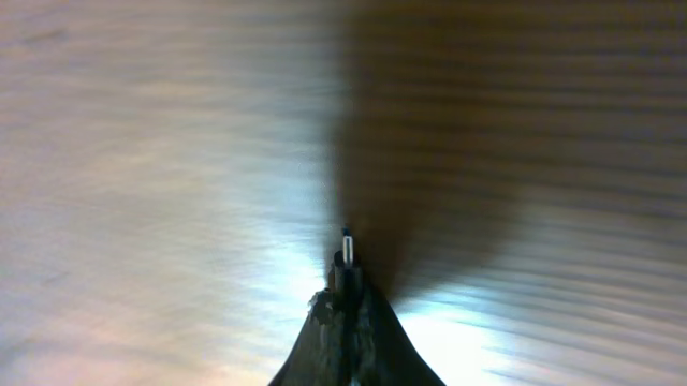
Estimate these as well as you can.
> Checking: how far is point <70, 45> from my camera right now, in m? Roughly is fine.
roughly 0.09 m
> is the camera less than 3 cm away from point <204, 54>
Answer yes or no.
no
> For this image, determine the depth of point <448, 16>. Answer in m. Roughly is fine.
roughly 0.07 m
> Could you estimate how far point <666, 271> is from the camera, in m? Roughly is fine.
roughly 0.08 m
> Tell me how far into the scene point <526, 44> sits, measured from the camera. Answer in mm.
roughly 64 mm
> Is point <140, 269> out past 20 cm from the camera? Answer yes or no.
no
